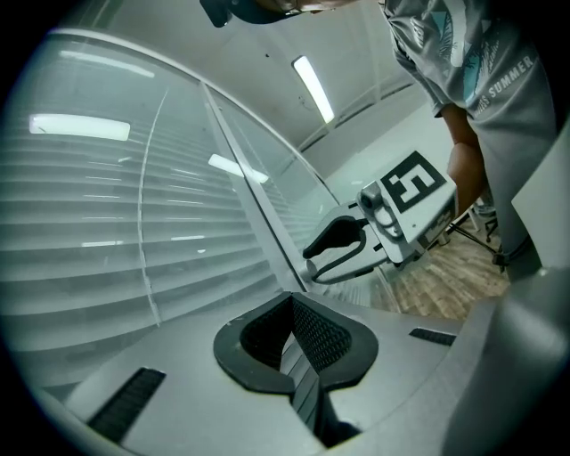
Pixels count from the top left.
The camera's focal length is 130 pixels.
### Check which of the surface at (272, 263) and the surface at (226, 271) is farther from the camera.
The surface at (272, 263) sits farther back.

### Which of these is closer to the viewer: the surface at (289, 191) or the surface at (166, 271)?
It looks like the surface at (166, 271) is nearer.

### Which is closer to where the photo was taken from, the surface at (312, 221) or the surface at (230, 270)?
That's the surface at (230, 270).

